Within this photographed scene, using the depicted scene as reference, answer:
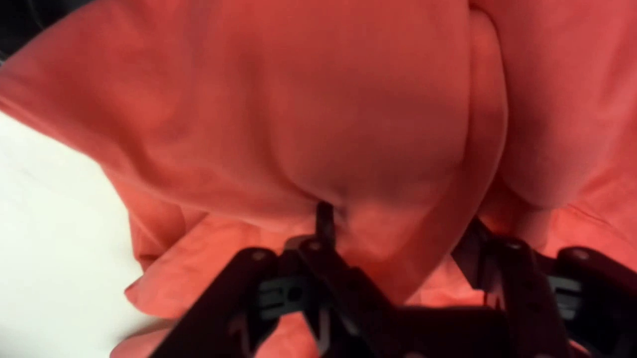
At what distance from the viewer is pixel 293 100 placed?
0.134 meters

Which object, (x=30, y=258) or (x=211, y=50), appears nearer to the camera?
(x=211, y=50)

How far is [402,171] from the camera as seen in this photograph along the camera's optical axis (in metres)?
0.141

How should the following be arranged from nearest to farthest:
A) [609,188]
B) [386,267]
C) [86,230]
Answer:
[386,267] → [609,188] → [86,230]

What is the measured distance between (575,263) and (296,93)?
0.349ft

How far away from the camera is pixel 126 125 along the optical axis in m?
0.139

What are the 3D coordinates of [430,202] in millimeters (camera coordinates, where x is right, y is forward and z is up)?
(45, 148, -9)

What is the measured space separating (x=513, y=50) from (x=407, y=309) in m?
0.093

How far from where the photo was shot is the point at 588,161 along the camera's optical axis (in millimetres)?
128

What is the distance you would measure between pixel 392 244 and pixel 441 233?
0.020 meters

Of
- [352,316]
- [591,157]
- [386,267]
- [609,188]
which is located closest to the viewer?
[352,316]

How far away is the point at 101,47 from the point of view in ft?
0.432

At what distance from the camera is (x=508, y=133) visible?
133 mm

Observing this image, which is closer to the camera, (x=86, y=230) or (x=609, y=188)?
(x=609, y=188)

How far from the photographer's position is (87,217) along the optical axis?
207 millimetres

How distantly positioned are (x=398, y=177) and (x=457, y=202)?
0.99 inches

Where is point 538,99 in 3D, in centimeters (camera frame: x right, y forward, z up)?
(7.3, 12.3, 2.7)

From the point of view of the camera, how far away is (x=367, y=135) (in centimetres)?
13.6

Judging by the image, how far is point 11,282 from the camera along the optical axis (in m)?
0.230

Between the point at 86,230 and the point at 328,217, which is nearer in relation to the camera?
the point at 328,217

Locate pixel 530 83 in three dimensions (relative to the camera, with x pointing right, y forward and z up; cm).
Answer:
(7.0, 12.2, 3.3)

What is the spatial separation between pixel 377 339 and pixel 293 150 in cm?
8.0

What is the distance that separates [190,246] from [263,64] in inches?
4.00
